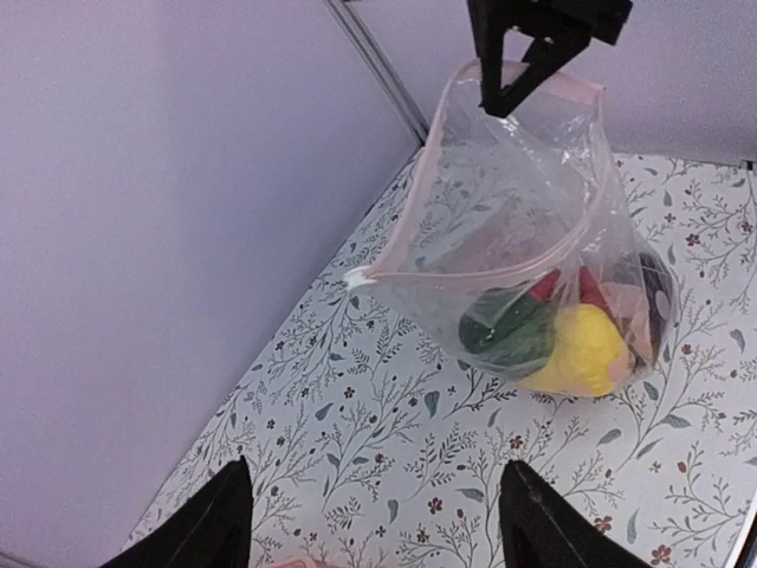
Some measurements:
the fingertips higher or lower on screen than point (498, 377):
lower
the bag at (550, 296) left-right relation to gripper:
right
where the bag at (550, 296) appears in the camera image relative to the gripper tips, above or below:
above
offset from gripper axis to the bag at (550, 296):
right by 11.9 cm and down by 3.5 cm
